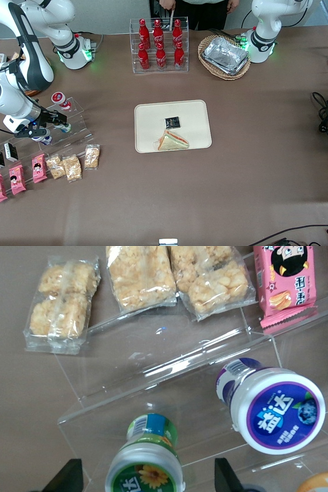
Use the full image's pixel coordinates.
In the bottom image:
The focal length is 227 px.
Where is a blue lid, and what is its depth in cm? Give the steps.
Pixel: (277, 410)
Opposite edges: (231, 413), (324, 413)
Size in pixels = 324 - 231 = 93 px
Physical size ~ 5.6 cm
Distance from the camera = focal length * physical size / size in pixels = 227 * 5.6 / 93 = 13.7 cm
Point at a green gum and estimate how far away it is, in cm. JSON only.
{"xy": [145, 481], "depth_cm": 15.3}
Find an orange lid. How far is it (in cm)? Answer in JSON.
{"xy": [325, 488], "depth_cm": 15.7}
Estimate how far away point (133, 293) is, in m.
0.246
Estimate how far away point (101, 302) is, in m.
0.289
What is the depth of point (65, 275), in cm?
25.9
